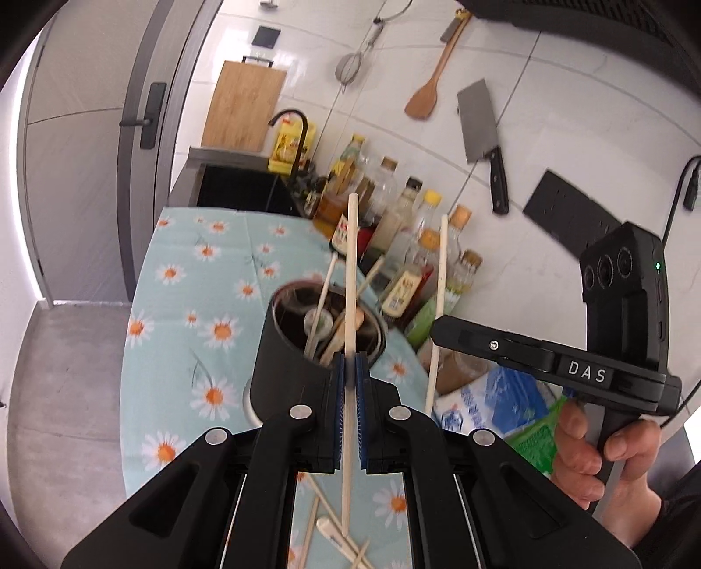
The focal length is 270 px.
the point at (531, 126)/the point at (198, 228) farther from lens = point at (198, 228)
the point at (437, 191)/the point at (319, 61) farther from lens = point at (319, 61)
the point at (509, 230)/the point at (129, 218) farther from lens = point at (129, 218)
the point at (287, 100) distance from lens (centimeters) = 85.8
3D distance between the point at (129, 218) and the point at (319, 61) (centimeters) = 106.1
